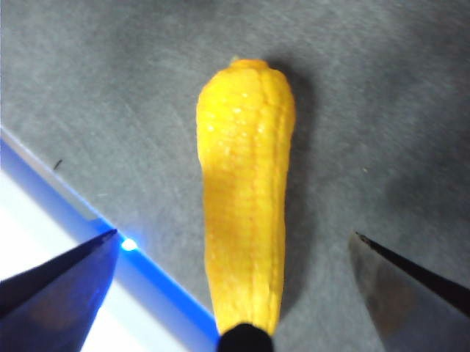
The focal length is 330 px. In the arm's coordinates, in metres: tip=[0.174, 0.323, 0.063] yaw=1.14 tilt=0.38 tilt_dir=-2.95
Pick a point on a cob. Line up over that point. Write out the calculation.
Cob: pixel (245, 191)
Spot straight below the gripper: (250, 245)
Error right in the image ≈ -0.002 m
Error up in the image ≈ 0.022 m
Image right, in the arm's axes = (cos(yaw), sin(yaw)) = (cos(1.14), sin(1.14)) = (0.418, 0.909)
Image up, in the arm's axes = (-sin(yaw), cos(yaw)) = (-0.909, 0.418)
Move = error right × image right + error up × image up = -0.002 × (0.418, 0.909) + 0.022 × (-0.909, 0.418) = (-0.021, 0.007) m
Target = tip + move = (0.174, 0.323) + (-0.021, 0.007) = (0.153, 0.330) m
Length of the move = √((-0.021)² + 0.007²) = 0.022 m
Lined up to begin with (within 0.02 m)? 0.022 ≥ 0.02, so no
